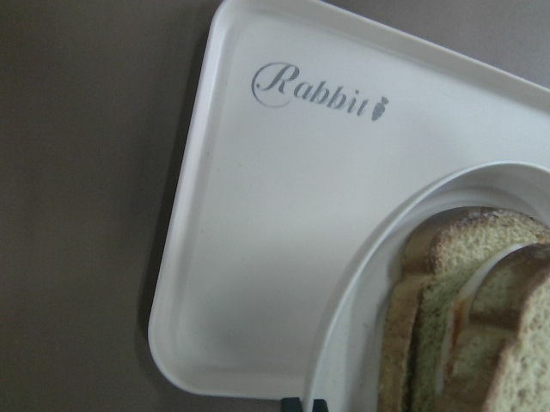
The distance from the camera to the slices seen at (481, 344) is 13.9 cm.
From where the picture was taken, pixel (18, 258) is about 19.9 cm away.
The Euclidean distance from pixel (296, 91) to the slices seen at (481, 344) measures 16.7 cm.
Pixel (491, 136) lies at roughly 28.2 cm from the camera.
From the lens, pixel (148, 21) is about 21.7 cm away.
From the lens, pixel (284, 82) is about 23.9 cm away.
In camera coordinates, pixel (227, 186) has a depth of 22.9 cm.
